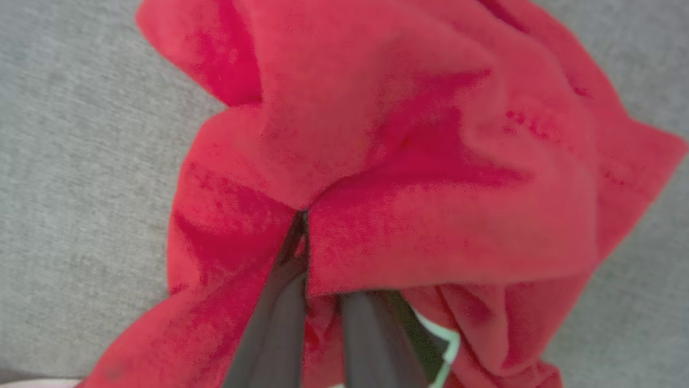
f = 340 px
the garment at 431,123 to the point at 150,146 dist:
0.08 metres
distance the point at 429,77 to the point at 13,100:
0.11 metres
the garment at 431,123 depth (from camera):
0.09 metres
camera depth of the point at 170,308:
0.09 metres
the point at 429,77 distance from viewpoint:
0.08 metres
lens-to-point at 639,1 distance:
0.09 metres
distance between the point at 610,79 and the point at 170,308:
0.14 metres
